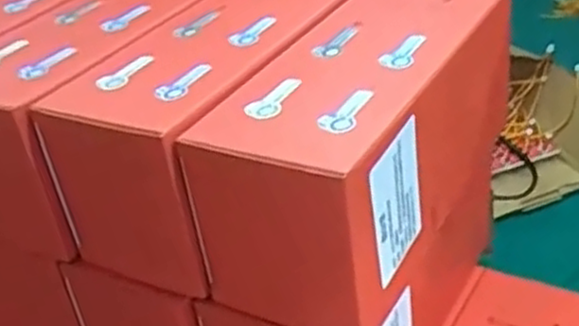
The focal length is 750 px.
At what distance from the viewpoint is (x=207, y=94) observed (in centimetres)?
31.3

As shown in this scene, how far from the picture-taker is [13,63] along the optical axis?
0.360 metres

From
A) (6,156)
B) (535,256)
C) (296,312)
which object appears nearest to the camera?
(296,312)

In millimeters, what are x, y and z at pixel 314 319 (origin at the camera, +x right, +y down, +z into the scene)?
(10, 64, 307)

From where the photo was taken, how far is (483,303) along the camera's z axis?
1.385 feet

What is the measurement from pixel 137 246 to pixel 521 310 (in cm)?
21.7

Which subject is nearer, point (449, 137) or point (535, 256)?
point (449, 137)

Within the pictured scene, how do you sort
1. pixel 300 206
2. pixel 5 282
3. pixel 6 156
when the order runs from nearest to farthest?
pixel 300 206
pixel 6 156
pixel 5 282

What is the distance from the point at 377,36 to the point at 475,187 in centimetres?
11.4

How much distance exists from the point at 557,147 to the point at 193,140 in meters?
0.453

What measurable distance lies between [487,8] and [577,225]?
0.321 m

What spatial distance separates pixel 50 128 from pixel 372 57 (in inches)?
5.60

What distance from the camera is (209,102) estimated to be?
0.308 meters

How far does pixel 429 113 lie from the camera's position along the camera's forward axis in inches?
12.08

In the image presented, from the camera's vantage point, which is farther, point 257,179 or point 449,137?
point 449,137

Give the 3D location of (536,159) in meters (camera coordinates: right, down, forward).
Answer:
(0.216, -0.003, 0.650)

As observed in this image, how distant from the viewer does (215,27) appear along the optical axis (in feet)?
1.218

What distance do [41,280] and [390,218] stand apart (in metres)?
0.201

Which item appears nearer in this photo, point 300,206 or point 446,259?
point 300,206

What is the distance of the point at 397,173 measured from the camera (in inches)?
11.40

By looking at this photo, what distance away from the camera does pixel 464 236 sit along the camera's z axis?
0.406m

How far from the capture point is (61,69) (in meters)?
0.344

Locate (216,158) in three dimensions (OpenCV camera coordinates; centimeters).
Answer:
(-2.8, -0.2, 28.9)
